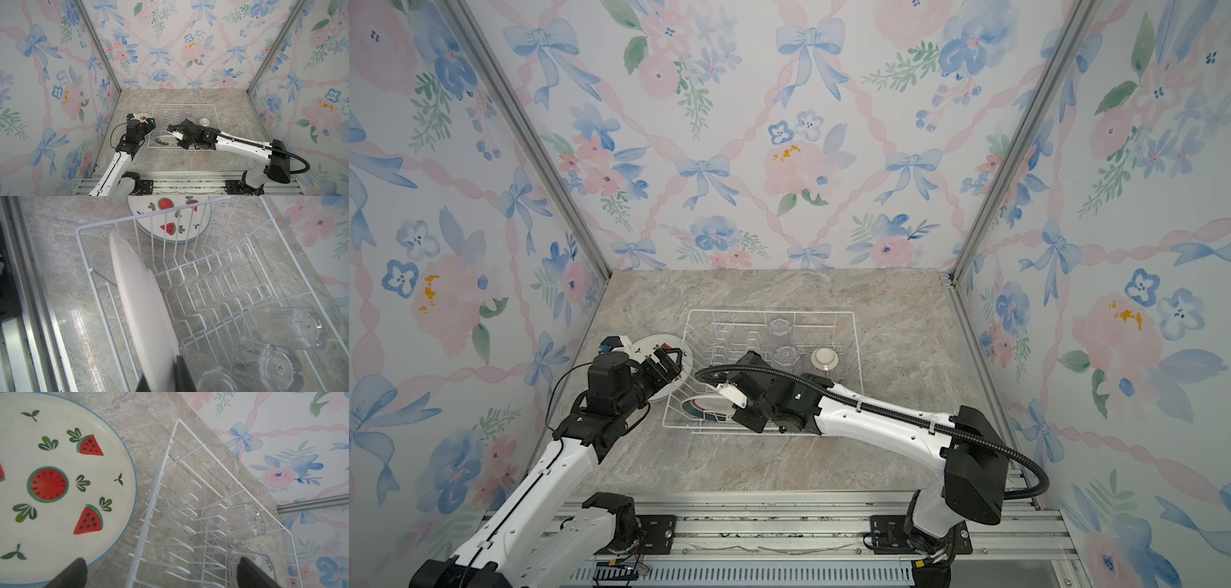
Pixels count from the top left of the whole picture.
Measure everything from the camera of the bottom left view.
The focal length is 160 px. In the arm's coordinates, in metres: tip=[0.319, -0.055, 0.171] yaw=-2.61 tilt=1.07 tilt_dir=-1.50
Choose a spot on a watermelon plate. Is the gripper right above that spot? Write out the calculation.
Watermelon plate: at (15, 483)
Going straight down, the gripper lands at: (95, 561)
Gap right in the picture ≈ -0.092 m
Gap up in the picture ≈ 0.073 m
Picture right, in the arm's axes = (cos(yaw), sin(yaw)) = (cos(-2.61), sin(-2.61)) = (-0.862, -0.507)
Picture up, in the arm's axes = (-sin(yaw), cos(yaw)) = (0.507, -0.862)
Move = gap right × picture right + gap up × picture up = -0.092 × (-0.862, -0.507) + 0.073 × (0.507, -0.862) = (0.116, -0.016) m
Goal = tip + move = (0.319, -0.055) + (0.116, -0.016) = (0.435, -0.071) m
Distance to move = √(0.116² + (-0.016)²) = 0.117 m
Lined up (within 0.02 m)? 0.117 ≥ 0.02, so no
